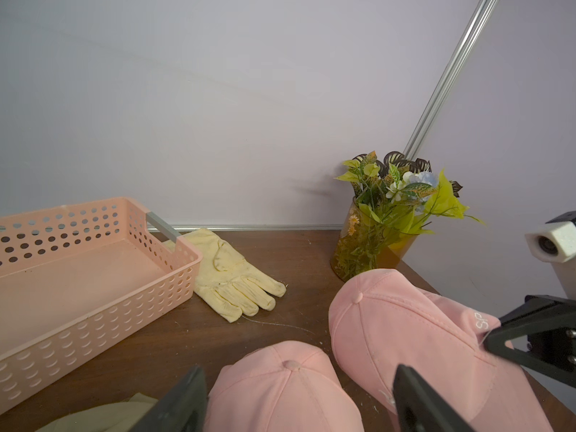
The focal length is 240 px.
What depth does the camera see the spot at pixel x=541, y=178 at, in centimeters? Its depth is about 51.5 centimeters.
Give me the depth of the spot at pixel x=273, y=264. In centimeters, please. The depth is 54.0 centimeters.
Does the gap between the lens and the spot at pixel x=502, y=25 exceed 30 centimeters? yes
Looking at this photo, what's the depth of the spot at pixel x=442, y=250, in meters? Estimated at 0.683 meters.
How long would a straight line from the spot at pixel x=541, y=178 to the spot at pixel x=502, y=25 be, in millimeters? About 347 millimeters apart.
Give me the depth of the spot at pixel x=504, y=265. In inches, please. 22.0 inches or so.
